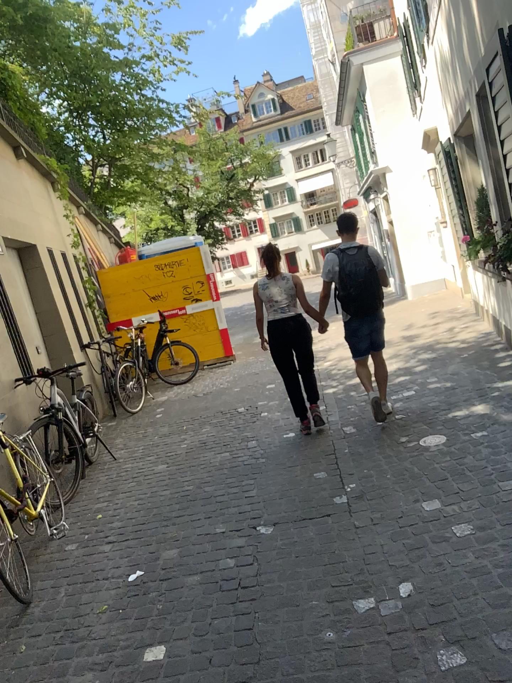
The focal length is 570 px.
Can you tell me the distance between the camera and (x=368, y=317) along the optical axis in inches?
185

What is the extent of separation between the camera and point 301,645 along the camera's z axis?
2.25 m

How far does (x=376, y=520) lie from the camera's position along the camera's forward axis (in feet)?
10.3

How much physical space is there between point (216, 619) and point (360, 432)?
2428mm

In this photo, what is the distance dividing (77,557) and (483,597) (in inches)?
92.4

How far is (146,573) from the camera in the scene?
10.1 ft

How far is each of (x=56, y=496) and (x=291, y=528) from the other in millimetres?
2169

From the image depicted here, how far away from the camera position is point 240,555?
308 centimetres

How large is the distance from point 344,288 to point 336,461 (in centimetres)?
136

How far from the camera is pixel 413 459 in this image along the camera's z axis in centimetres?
386

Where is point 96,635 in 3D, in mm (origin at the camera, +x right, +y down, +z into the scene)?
(-731, 1341, 2600)

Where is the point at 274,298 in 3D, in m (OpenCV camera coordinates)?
(0.15, -0.34, 4.84)

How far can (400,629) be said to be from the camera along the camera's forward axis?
2227 mm

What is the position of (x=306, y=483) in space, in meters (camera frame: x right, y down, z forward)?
(0.34, 0.98, 3.92)

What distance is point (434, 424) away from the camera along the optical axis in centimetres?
437

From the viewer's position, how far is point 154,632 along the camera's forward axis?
2.52 metres
